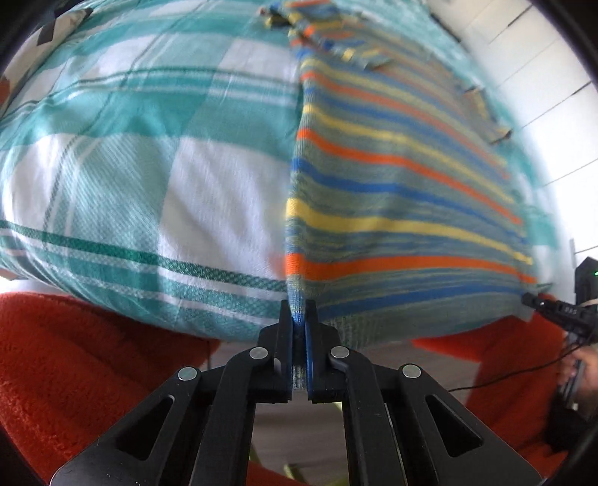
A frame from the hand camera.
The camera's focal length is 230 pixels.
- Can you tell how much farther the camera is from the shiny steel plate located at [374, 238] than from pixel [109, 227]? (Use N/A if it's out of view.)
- N/A
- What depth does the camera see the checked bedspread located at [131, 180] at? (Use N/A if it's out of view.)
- Approximately 10.0 centimeters.
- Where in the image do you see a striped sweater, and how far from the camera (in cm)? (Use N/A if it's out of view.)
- [392, 180], 14.9 centimeters
